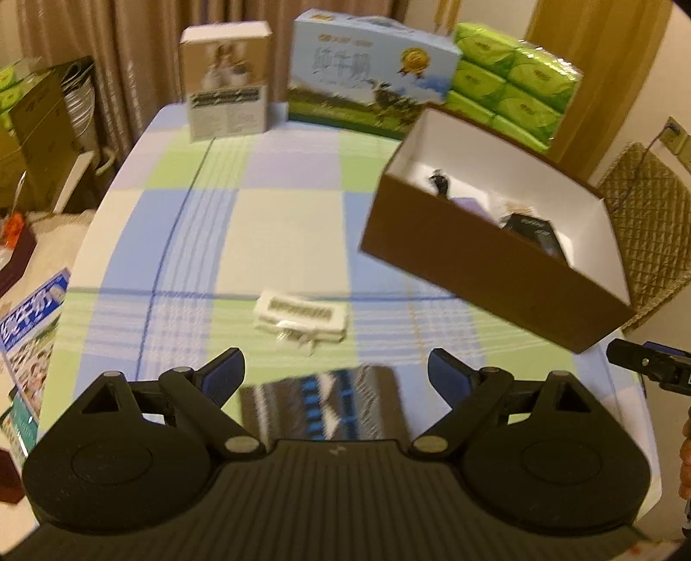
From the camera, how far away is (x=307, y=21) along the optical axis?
0.386 m

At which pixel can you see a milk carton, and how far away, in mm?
[371, 73], 454 mm

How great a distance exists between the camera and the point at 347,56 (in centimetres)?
43.4

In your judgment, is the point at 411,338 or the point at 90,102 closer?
the point at 411,338

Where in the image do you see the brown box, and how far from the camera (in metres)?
(483, 268), 0.317 metres

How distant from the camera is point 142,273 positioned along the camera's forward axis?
32.2cm

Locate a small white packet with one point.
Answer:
[302,317]

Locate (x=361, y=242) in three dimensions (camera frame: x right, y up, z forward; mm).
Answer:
(28, 38, 374)

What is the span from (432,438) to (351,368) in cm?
21.9

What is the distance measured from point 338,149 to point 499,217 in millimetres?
287

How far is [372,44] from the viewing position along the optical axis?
1.349 feet

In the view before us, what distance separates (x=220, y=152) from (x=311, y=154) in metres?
0.147

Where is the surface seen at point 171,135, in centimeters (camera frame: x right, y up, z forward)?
(-29.4, 24.7, 47.8)

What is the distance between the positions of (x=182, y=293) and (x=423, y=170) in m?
0.412

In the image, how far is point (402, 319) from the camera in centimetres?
34.2

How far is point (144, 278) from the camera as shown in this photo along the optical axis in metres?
0.319

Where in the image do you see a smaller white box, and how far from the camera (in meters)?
[227, 82], 0.407 meters

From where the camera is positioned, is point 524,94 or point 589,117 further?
point 589,117

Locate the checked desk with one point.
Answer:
(207, 241)

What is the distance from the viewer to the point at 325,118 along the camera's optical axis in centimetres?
53.3

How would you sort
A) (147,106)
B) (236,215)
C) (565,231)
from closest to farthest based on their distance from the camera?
(236,215), (565,231), (147,106)

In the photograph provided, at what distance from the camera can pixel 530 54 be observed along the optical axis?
41.0cm

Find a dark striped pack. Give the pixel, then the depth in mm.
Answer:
(321, 403), 257 mm
